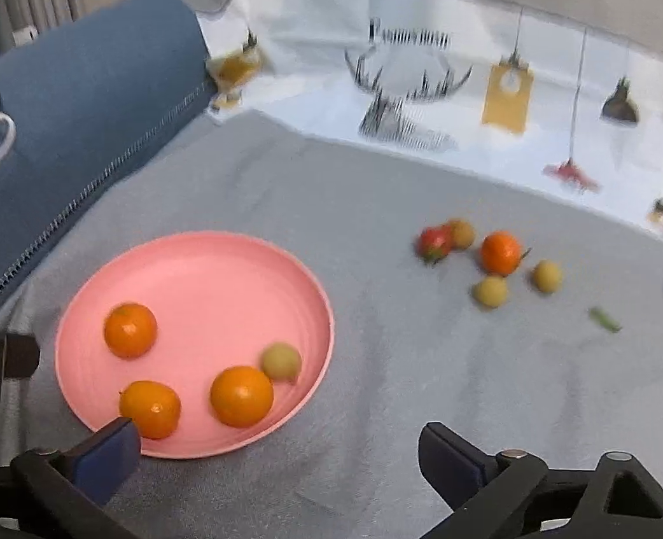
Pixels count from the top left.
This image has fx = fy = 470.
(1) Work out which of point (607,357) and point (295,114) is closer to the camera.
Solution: Point (607,357).
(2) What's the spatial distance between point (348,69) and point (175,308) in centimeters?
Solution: 47.9 cm.
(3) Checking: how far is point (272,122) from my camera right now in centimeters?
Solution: 58.1 cm.
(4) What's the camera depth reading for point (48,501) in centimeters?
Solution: 6.3 cm.
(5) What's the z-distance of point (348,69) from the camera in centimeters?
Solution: 66.9 cm.
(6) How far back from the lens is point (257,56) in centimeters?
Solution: 64.3 cm.
